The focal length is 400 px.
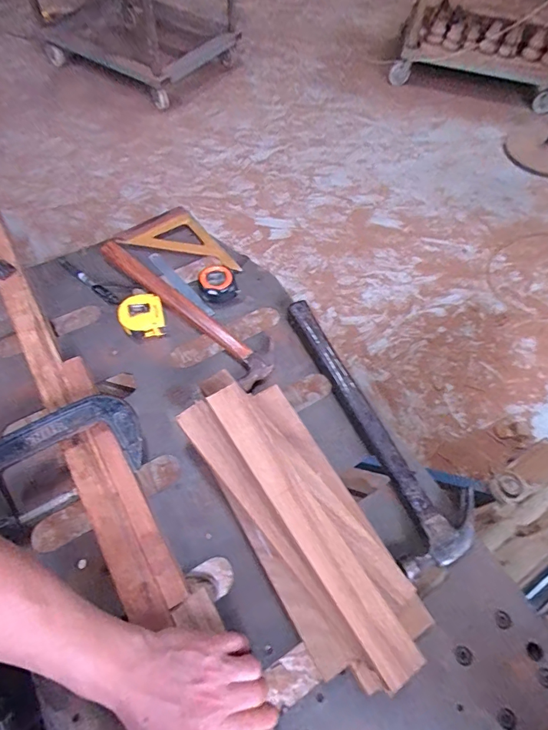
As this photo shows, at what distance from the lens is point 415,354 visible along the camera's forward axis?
5.188 ft

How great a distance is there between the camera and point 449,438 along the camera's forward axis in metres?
1.435

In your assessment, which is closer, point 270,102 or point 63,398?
point 63,398

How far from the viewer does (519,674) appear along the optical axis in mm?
449

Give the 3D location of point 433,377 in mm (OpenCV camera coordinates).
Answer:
(614, 46, 1544)

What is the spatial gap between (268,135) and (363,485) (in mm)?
2154

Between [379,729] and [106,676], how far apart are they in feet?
0.944

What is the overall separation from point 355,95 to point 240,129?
71.9 centimetres

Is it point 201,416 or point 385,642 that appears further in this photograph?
point 201,416

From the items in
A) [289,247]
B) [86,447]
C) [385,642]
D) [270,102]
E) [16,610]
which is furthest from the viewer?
[270,102]

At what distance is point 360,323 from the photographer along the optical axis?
1.661 metres

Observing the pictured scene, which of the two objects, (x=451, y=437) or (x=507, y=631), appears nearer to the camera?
(x=507, y=631)

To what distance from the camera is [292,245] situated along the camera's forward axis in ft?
6.090

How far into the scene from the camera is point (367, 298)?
5.592 ft

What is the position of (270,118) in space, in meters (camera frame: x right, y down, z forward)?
(-0.018, -1.350, 2.197)

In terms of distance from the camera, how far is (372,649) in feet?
1.225

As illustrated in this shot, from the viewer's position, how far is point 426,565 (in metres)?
0.474

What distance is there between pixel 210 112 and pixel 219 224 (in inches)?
37.18

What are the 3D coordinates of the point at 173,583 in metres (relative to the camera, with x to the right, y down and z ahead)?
(-0.111, 0.241, 0.443)

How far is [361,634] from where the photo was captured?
38.0cm

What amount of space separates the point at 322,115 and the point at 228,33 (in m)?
0.695

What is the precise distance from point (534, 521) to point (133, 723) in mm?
735

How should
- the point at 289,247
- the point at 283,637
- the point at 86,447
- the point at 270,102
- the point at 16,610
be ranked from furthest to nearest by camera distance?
the point at 270,102, the point at 289,247, the point at 86,447, the point at 283,637, the point at 16,610
